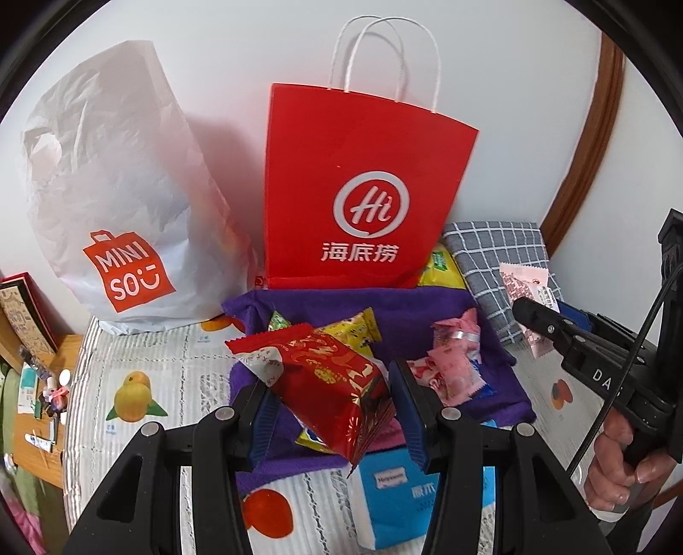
Q: Looking from the camera, how much further away is the point at <170, 303> than the point at <167, 214>, in centimeters? Tell me briefly.
A: The point at <170, 303> is 7 cm farther back.
Q: checking depth order, the point at <488, 118> or the point at <437, 408> nearer the camera? Tell me briefly.
A: It's the point at <437, 408>.
Q: What's the straight distance from the point at <291, 270> over to the point at <475, 173>, in centimeters? Tell me briefly.
A: 37 cm
Q: Please compute the straight-line distance between the point at <488, 118> and the point at <338, 285>. [centimeters] Tell me briefly.
A: About 39 cm.
Q: distance from camera to the point at <338, 285>, in centimeters? Tell me briefly.
A: Depth: 35 cm.
